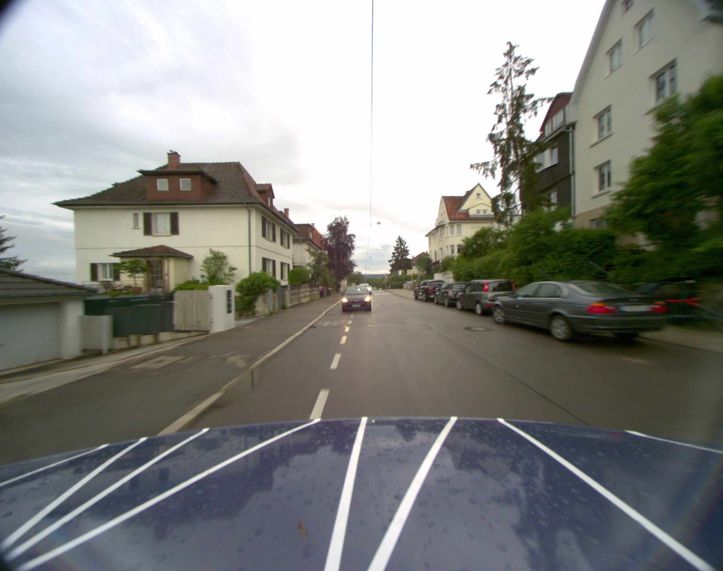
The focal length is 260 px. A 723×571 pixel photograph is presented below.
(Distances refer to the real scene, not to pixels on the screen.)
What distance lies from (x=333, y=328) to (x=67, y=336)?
29.9ft

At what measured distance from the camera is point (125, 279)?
56.8 ft

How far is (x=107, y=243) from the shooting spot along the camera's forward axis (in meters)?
18.8

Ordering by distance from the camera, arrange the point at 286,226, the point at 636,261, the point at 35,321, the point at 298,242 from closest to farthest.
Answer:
the point at 35,321
the point at 636,261
the point at 286,226
the point at 298,242

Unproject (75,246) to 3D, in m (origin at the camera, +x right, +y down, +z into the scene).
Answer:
(-19.83, -2.70, 18.63)

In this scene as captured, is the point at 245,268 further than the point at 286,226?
No

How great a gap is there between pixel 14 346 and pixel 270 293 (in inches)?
316

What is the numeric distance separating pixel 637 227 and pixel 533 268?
5.32m

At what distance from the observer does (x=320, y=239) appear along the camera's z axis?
2173 inches

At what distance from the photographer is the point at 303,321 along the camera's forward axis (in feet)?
39.4

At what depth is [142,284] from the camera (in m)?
17.3

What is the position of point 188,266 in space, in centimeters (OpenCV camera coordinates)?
(-1212, -136, 1872)

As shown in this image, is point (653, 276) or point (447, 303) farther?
point (447, 303)

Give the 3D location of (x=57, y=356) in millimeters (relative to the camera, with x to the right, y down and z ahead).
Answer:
(-10387, 2438, 9218)

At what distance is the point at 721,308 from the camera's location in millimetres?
5834

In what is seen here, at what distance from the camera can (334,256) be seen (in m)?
48.0

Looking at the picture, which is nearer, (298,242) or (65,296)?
(65,296)

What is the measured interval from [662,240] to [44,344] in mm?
19588

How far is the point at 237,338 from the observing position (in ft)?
26.8

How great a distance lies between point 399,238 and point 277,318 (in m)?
63.4

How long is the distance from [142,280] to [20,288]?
9.62m

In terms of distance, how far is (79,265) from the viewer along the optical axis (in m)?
18.8

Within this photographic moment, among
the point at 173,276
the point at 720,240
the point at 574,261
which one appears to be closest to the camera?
the point at 720,240
